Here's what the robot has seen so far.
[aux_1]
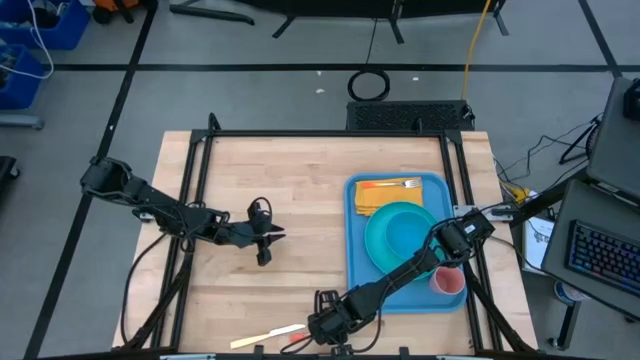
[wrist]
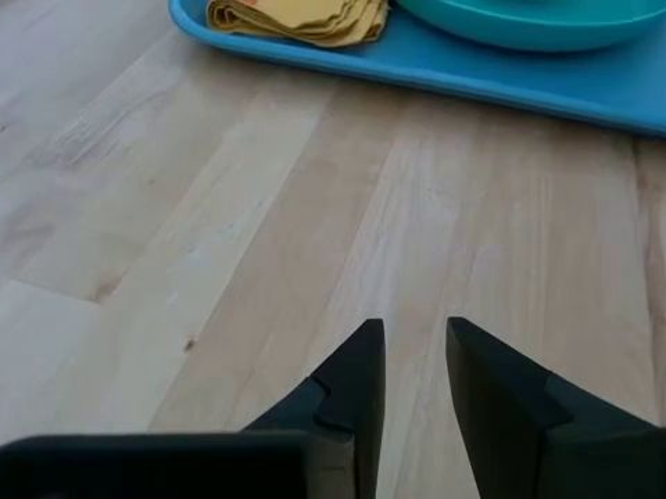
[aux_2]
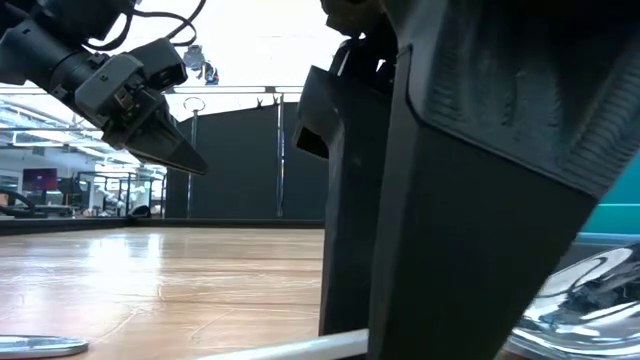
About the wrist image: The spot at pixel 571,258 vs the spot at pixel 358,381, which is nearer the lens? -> spot at pixel 358,381
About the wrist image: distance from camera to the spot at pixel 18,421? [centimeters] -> 17.8
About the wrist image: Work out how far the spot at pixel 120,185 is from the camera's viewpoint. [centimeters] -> 25.0
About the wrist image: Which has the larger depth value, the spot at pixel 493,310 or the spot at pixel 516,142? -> spot at pixel 516,142
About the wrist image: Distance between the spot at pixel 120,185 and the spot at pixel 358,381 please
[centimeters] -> 22.0
